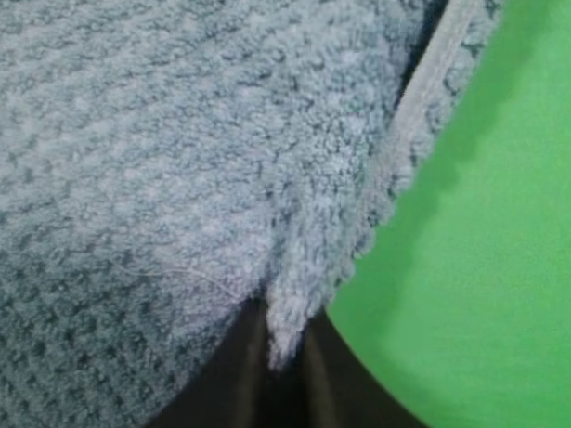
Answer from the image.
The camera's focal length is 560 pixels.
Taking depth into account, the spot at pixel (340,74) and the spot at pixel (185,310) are 3 inches apart.
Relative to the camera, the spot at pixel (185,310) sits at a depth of 6 inches.
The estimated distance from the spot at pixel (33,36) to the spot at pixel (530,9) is 5 inches.
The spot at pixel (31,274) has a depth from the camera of 6 inches.
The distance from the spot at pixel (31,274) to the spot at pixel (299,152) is 3 inches.
